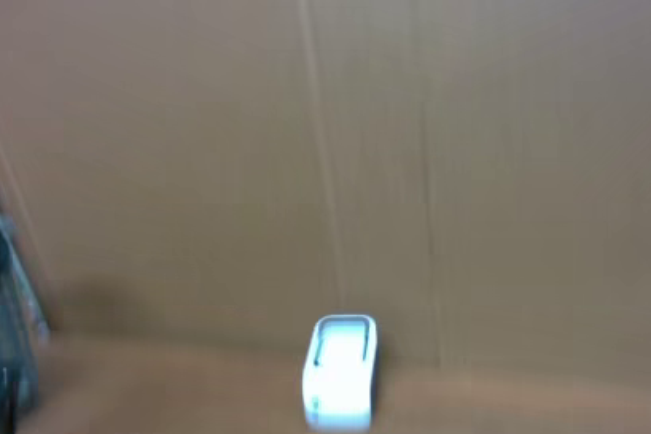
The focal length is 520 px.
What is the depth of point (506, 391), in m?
0.70
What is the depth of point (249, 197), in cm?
76.0
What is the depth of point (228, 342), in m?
0.90
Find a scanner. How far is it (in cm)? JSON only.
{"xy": [343, 374], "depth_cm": 66.8}
